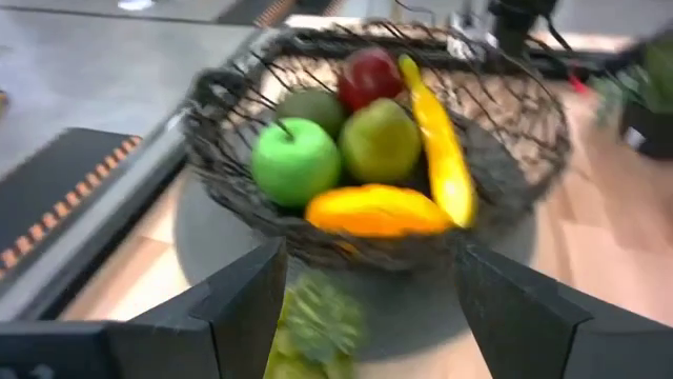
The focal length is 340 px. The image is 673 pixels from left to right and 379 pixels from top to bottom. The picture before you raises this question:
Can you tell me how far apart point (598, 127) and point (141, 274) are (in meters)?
0.527

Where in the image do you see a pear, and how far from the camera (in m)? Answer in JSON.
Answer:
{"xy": [381, 139], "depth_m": 0.299}

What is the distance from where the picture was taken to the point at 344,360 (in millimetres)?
214

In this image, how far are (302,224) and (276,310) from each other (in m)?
0.094

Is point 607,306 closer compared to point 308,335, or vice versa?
point 607,306

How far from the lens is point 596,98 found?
1.482 feet

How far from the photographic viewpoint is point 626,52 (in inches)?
17.48

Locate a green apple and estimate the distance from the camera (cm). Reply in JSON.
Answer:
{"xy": [298, 158], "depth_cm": 27.9}

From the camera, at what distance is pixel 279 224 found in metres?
0.189

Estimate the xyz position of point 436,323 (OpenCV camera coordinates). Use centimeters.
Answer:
(7.3, 9.9, 25.6)

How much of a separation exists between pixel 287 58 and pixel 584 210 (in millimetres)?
460

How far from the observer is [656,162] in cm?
36.8

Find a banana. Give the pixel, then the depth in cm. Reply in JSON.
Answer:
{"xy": [436, 147], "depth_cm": 32.5}

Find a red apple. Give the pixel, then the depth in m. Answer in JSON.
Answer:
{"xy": [370, 77], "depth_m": 0.358}

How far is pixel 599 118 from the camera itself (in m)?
0.409

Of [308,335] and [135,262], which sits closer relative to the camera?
[308,335]

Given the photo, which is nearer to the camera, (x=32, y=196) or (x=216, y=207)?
(x=216, y=207)

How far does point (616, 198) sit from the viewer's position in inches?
13.26

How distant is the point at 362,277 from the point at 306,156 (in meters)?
0.111

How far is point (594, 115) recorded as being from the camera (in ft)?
1.384

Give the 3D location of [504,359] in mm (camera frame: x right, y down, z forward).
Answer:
(38, 39, 79)
